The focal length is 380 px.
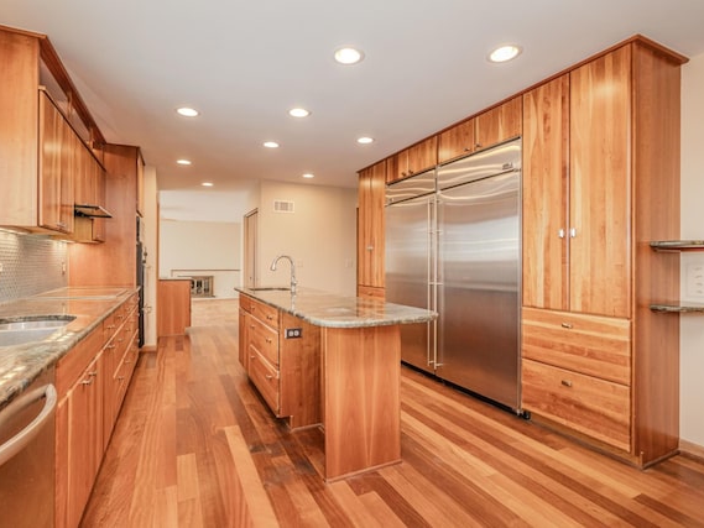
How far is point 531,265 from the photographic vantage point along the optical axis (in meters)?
2.83

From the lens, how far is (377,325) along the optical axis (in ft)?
6.84

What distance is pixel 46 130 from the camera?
2216 millimetres

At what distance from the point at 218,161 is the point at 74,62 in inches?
95.2

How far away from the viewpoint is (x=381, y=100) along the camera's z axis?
3.07m

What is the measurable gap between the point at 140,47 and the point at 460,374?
3.44m

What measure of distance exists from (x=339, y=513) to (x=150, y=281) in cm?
429

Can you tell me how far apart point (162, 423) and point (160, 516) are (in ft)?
3.72

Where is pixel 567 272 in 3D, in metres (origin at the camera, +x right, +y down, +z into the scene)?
(1.45, 0.06, 2.59)

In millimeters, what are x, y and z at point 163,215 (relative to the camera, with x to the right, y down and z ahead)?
(-5243, -1342, 10465)

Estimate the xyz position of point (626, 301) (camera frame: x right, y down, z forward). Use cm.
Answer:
(161, 22, 227)

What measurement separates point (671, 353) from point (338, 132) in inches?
124

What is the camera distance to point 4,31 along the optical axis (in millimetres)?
2098

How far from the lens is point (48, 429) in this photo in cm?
119

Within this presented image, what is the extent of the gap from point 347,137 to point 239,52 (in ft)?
5.74

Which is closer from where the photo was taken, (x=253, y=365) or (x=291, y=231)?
(x=253, y=365)

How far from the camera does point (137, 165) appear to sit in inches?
173

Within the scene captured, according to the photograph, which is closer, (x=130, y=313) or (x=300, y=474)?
(x=300, y=474)

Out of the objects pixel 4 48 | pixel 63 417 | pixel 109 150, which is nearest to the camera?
pixel 63 417

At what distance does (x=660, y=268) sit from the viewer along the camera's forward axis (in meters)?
2.38

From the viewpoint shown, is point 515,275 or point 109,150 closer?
point 515,275

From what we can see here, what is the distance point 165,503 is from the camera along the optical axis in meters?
1.83

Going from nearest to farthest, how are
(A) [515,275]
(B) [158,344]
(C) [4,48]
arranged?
(C) [4,48]
(A) [515,275]
(B) [158,344]
